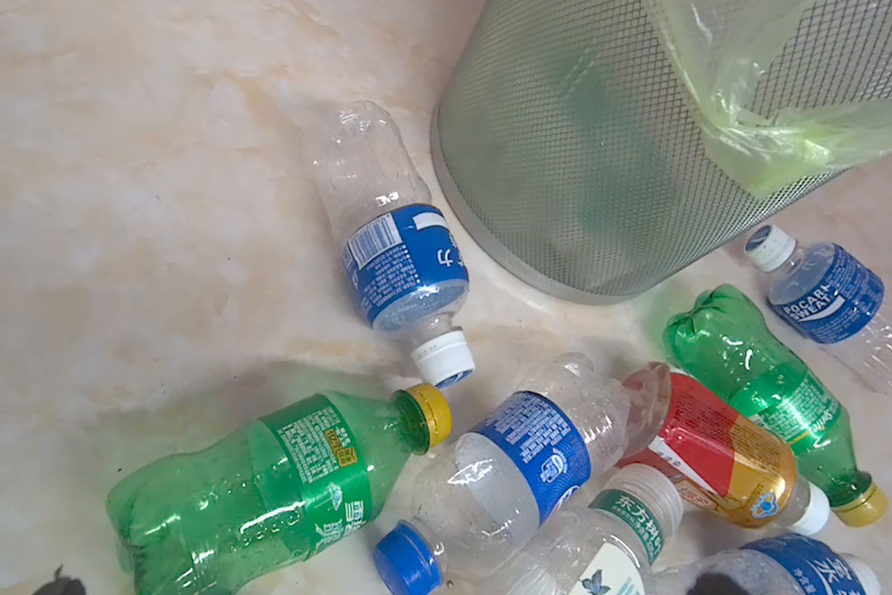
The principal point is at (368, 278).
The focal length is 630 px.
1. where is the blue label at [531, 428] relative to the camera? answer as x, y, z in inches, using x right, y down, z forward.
(3.0, 3.2, 12.6)
